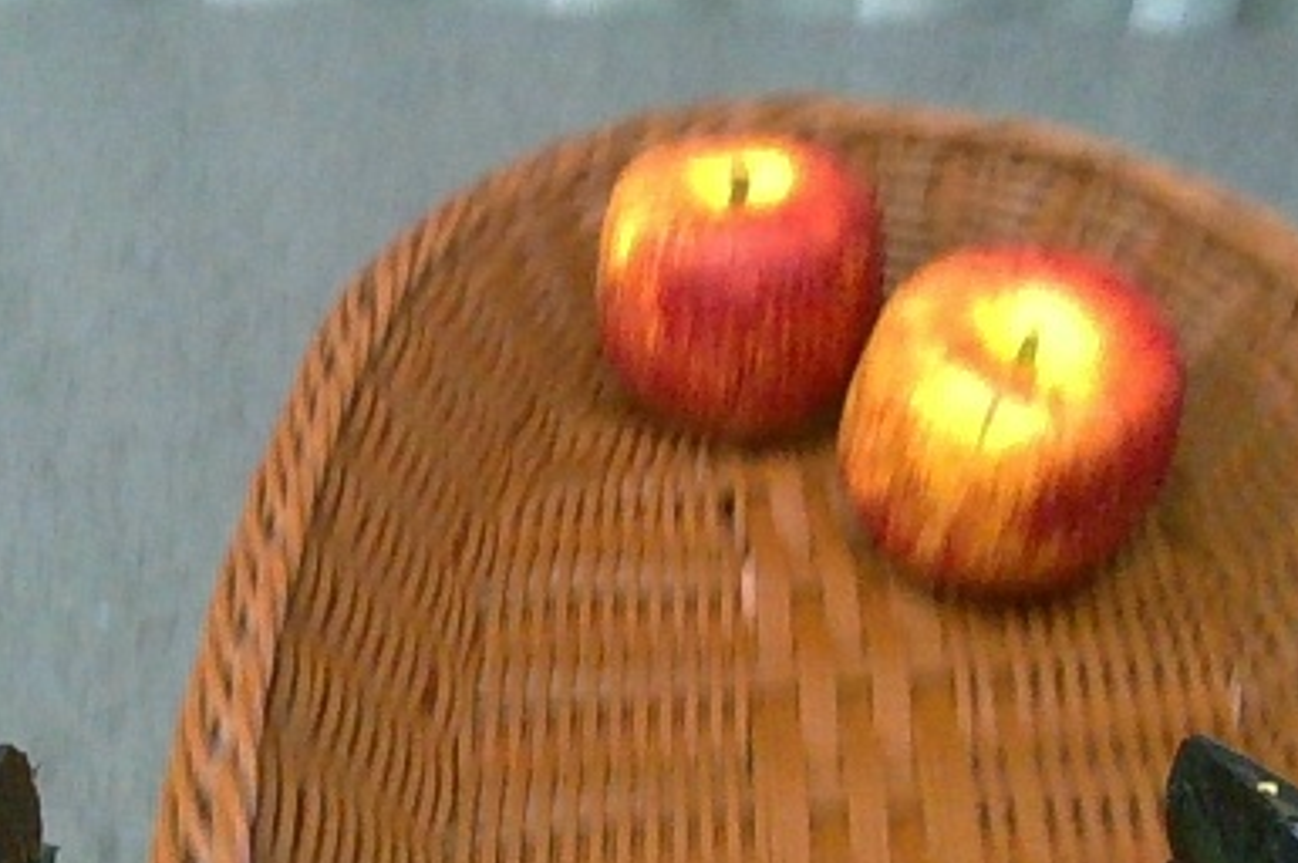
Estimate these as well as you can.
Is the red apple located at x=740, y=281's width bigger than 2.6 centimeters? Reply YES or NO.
YES

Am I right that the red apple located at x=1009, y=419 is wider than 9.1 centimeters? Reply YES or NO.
NO

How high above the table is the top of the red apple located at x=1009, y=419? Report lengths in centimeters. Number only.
7.7

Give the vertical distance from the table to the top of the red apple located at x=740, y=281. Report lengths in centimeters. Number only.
8.1

